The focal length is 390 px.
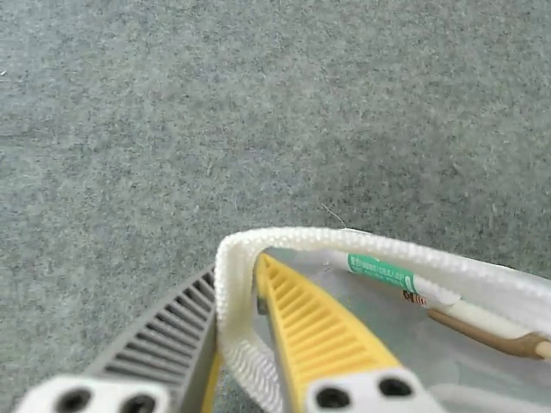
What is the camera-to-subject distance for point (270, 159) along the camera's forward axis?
30.2 centimetres

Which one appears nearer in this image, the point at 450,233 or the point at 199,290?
the point at 199,290

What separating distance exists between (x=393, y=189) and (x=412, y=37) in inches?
5.54

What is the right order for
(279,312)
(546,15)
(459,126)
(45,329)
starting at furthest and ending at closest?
(546,15), (459,126), (45,329), (279,312)

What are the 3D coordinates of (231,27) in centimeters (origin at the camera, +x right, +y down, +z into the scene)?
(-2.8, -14.3, 32.2)

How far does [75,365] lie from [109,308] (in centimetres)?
4.0

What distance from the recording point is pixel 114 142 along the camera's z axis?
28.9cm

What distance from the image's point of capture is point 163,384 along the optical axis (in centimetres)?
7.7

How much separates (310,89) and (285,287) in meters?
0.236

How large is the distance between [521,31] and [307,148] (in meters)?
0.239

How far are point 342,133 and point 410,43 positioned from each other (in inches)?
4.25

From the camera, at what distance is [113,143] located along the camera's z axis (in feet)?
0.949

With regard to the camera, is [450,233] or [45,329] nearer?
[45,329]

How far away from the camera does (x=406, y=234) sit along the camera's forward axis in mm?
304

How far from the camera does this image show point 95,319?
26.3 cm

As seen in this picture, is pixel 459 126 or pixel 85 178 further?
pixel 459 126

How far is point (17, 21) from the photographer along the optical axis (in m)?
0.300

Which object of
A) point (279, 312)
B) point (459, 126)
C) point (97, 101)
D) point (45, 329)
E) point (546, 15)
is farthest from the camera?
point (546, 15)

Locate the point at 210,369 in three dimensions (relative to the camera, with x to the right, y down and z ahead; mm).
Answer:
(-14, 42, 98)

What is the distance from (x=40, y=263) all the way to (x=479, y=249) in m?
0.322

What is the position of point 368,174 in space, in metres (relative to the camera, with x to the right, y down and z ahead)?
(0.081, -0.021, 0.310)

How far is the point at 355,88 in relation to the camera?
0.325 meters

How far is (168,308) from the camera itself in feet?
0.339
